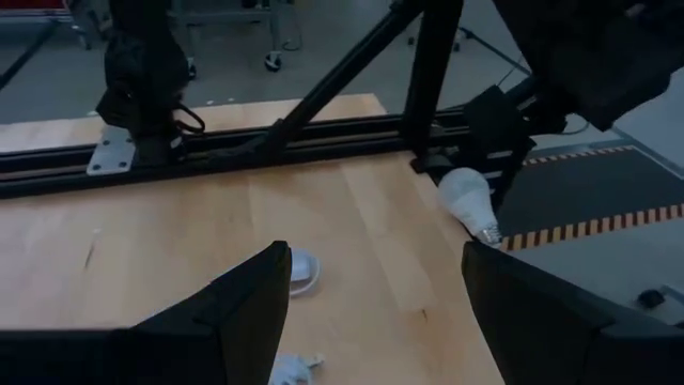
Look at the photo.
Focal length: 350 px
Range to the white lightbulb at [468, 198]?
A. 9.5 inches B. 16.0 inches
B

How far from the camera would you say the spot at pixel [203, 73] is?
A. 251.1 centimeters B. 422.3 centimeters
A

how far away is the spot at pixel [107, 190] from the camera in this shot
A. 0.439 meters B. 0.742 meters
A

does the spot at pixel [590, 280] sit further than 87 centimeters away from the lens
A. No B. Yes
B

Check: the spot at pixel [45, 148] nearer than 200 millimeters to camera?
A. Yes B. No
B

